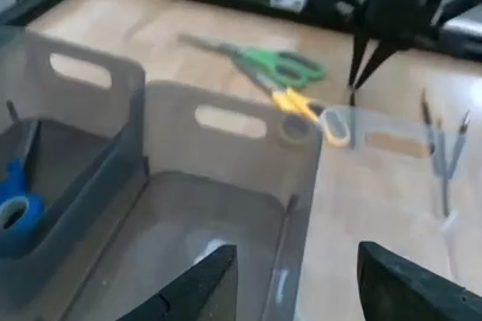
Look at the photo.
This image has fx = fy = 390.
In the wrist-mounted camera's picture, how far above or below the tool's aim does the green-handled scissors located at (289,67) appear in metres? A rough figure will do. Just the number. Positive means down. -0.03
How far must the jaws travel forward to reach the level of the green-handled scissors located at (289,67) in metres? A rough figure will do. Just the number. 0.41
